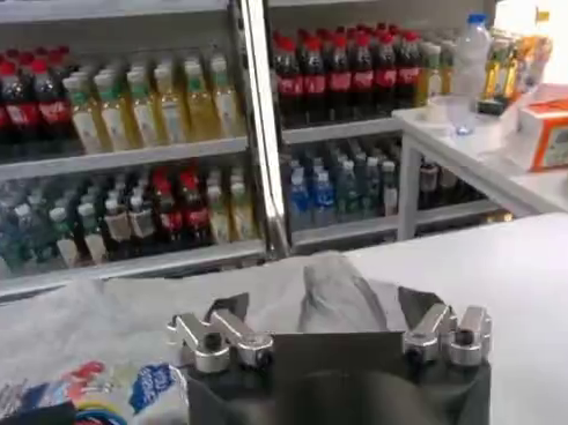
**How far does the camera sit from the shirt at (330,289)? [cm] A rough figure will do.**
36 cm

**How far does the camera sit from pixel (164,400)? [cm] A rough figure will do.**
28 cm

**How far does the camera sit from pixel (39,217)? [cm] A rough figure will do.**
113 cm

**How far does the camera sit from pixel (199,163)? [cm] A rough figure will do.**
128 cm

